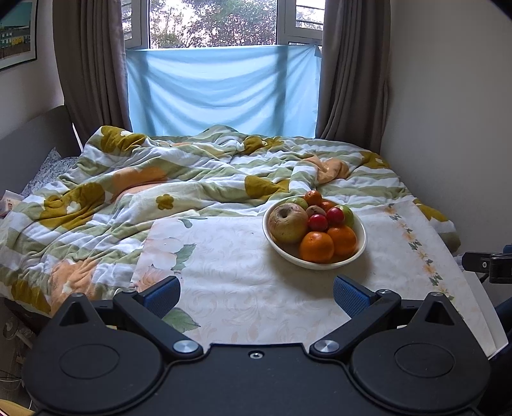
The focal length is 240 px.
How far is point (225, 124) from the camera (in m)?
1.469
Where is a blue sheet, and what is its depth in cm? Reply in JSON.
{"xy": [224, 90], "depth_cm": 133.3}
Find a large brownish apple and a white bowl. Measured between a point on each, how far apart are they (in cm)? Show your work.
Large brownish apple: pixel (287, 222), depth: about 38.1 cm
White bowl: pixel (361, 247), depth: about 37.5 cm
Offset in the image plane: about 13.4 cm
Depth offset = 38.1 - 37.5 = 0.6 cm
Straight-line distance = sqrt(offset in the image plane^2 + depth offset^2) = sqrt(13.4^2 + 0.6^2) = 13.4 cm
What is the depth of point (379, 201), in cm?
84.8
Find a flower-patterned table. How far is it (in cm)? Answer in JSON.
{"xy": [230, 272], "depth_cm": 37.4}
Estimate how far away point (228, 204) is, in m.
0.818
